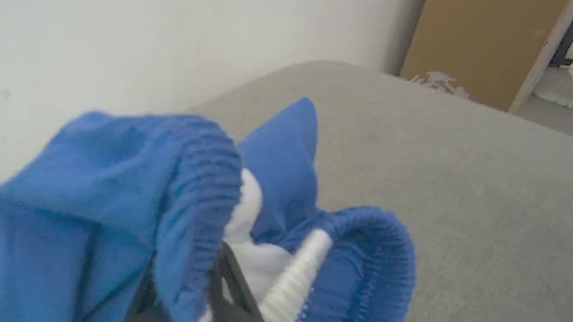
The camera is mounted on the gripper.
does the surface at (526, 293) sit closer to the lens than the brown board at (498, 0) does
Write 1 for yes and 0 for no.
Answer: 1
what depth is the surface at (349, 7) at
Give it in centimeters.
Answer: 78.9 cm
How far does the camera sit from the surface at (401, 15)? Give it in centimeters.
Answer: 97.2 cm
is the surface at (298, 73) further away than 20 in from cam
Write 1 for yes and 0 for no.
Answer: 1
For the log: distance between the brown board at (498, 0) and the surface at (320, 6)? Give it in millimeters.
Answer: 410 mm
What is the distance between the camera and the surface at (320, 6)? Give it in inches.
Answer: 28.3 in
